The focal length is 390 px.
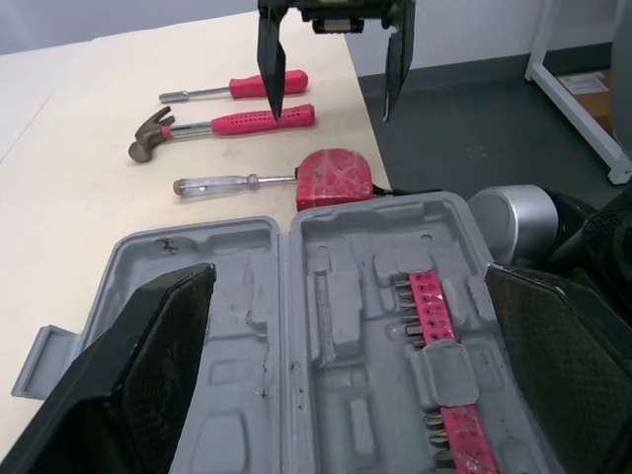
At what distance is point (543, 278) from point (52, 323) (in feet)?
0.971

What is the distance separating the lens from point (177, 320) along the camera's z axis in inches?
2.91

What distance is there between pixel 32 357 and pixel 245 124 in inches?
10.18

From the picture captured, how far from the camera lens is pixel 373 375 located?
8.16 inches

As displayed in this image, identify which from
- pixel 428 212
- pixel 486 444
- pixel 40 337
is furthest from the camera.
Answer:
pixel 428 212

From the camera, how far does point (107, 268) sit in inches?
10.11

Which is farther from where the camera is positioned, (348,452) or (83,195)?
(83,195)

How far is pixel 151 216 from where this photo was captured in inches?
12.69

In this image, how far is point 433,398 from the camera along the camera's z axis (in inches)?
7.18

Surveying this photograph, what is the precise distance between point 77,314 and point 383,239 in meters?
0.217

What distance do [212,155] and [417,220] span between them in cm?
20.8

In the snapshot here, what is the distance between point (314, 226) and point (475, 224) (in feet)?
0.344

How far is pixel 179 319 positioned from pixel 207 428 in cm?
14.9

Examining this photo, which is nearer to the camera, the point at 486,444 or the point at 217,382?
the point at 486,444

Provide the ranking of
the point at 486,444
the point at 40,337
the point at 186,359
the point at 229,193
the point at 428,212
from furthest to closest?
the point at 229,193, the point at 428,212, the point at 40,337, the point at 486,444, the point at 186,359

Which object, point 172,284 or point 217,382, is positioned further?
point 217,382

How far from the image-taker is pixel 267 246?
276mm

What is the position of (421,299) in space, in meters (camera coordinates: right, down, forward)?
(0.057, 0.034, 0.218)

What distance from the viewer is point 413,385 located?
20.0cm

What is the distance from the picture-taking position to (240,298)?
0.806ft

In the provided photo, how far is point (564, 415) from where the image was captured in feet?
0.231

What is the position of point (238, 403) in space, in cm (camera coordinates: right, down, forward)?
(-4.3, 8.7, 20.6)

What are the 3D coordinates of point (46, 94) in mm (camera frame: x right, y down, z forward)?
(-362, -193, 506)
